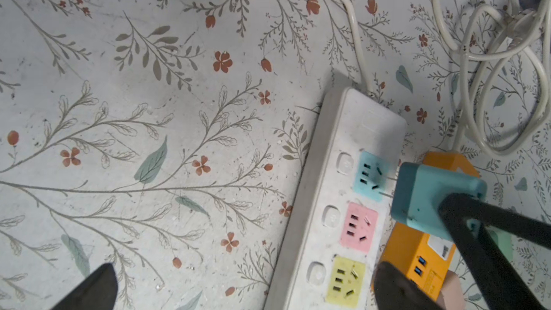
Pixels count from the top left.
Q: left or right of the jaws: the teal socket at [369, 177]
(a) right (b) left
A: (a) right
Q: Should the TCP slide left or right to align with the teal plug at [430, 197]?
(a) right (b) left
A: (a) right
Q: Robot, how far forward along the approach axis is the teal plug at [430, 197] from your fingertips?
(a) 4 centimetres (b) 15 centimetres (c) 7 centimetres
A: (c) 7 centimetres
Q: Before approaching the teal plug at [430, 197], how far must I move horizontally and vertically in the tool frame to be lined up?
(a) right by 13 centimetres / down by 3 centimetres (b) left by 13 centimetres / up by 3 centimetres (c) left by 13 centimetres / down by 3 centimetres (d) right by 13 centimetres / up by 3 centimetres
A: (a) right by 13 centimetres / down by 3 centimetres
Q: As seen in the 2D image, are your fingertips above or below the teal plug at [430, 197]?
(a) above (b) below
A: (b) below
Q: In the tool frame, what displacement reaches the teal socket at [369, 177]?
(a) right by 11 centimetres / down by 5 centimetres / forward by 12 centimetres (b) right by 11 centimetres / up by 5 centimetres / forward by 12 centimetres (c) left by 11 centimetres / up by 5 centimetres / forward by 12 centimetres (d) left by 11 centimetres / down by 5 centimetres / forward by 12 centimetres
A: (a) right by 11 centimetres / down by 5 centimetres / forward by 12 centimetres
